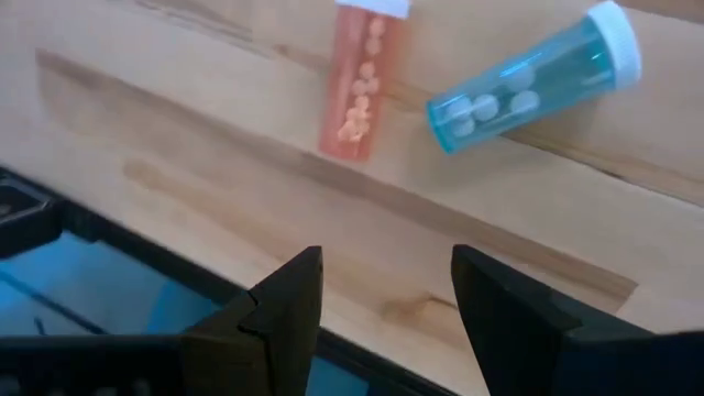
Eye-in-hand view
Hand cam up/down from the tool axis for the pink bottle seen at x=370, y=18:
Up
the white cap seen at x=607, y=15 offset left or right of the fingertips:
Right by 7 centimeters
offset from gripper axis to the small blue translucent bottle seen at x=583, y=64:
Right by 6 centimeters, up by 6 centimeters
the pink bottle seen at x=370, y=18 depth along approach from fingertips:
6 centimeters
required vertical end effector shift to the white cap seen at x=607, y=15, wrist frame:
Up by 7 centimeters
gripper advance to level with the small blue translucent bottle seen at x=583, y=64:
3 centimeters
